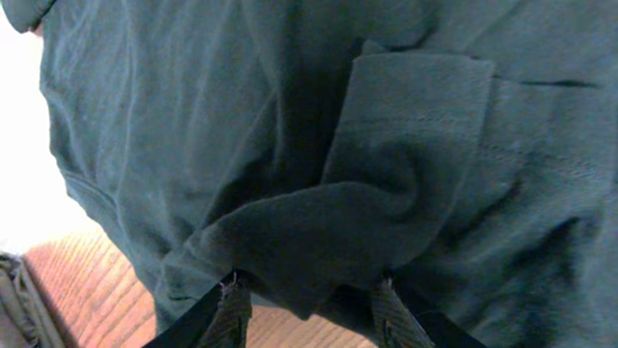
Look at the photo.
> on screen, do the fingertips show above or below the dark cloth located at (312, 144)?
below
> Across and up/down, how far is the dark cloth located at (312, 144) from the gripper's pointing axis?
right 1mm; up 25mm
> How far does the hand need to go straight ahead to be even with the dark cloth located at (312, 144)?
55mm
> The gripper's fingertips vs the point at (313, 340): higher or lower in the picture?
higher
